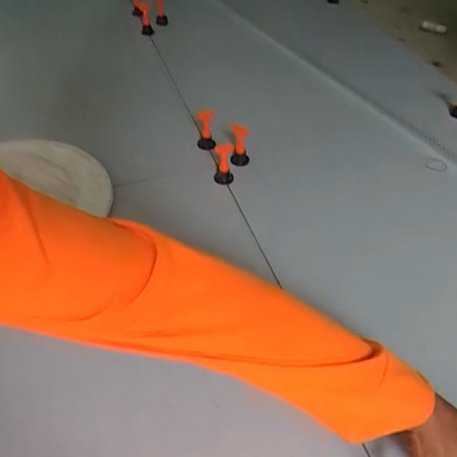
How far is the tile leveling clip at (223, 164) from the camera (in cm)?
72.7
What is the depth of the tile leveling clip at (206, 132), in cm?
79.6
